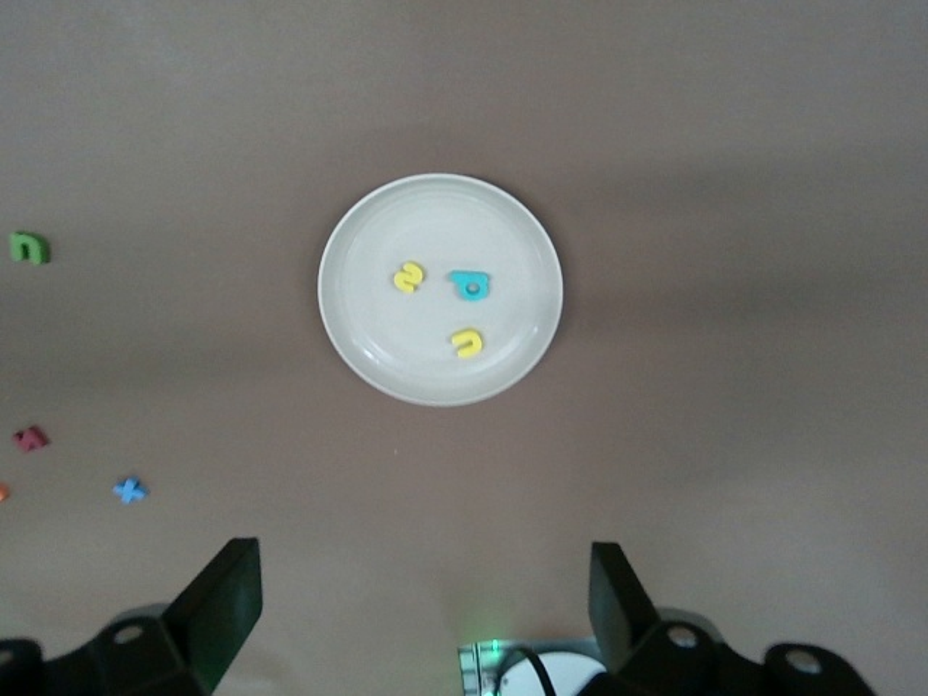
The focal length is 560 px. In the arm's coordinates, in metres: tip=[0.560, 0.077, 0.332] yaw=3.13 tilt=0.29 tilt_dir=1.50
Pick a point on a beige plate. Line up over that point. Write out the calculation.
Beige plate: at (363, 341)
Spot straight below the gripper: (456, 265)
Gap right in the image ≈ -0.082 m
Gap up in the image ≈ -0.066 m
Image right, in the arm's axes = (cos(yaw), sin(yaw)) = (cos(3.13), sin(3.13)) = (-1.000, 0.012)
Image up, in the arm's axes = (-sin(yaw), cos(yaw)) = (-0.012, -1.000)
Move = gap right · image right + gap up · image up = -0.082 · (-1.000, 0.012) + (-0.066) · (-0.012, -1.000) = (0.083, 0.065) m
Goal = tip + move = (0.560, 0.077) + (0.083, 0.065) = (0.643, 0.142) m
Length of the move = √(0.083² + 0.065²) = 0.105 m
Lined up before the move (within 0.02 m)? 0.105 ≥ 0.02, so no
